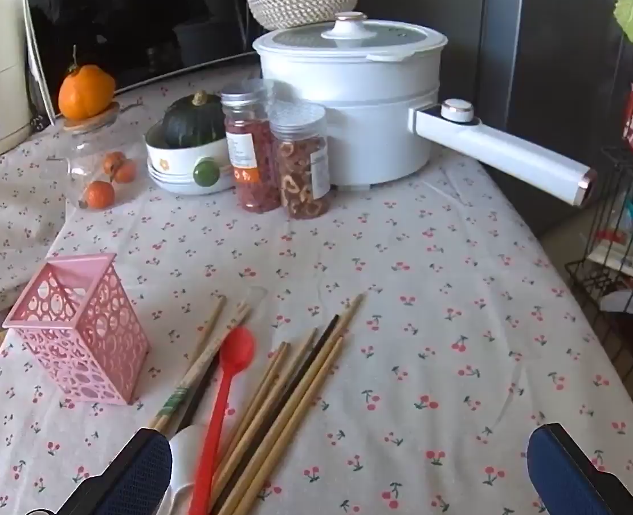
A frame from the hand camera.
Comparing how far point (172, 380) and point (486, 243) are from the camera, the nearer is point (172, 380).
The straight-line distance between point (604, 9) and point (172, 380) is nine hundred forty-six millimetres.
Of point (518, 0) and point (220, 43), the shallower in depth is point (518, 0).
